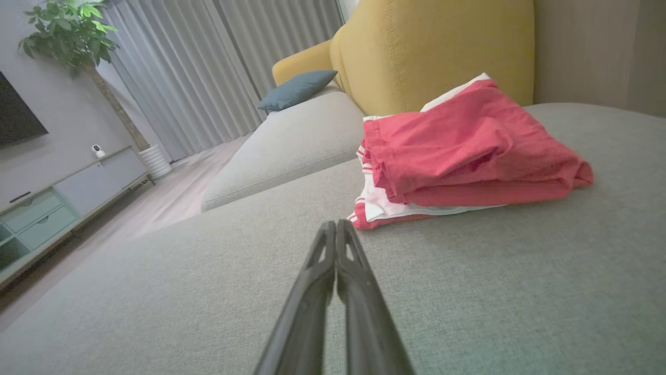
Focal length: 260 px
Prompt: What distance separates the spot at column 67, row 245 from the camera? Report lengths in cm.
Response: Close to 211cm.

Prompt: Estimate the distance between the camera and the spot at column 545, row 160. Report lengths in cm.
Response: About 19cm.

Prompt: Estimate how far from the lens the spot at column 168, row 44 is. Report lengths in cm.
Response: 318cm, roughly.

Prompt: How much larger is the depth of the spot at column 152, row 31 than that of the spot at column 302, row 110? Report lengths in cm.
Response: The spot at column 152, row 31 is 185cm farther back.

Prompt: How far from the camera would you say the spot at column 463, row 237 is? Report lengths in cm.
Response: I'd say 22cm.

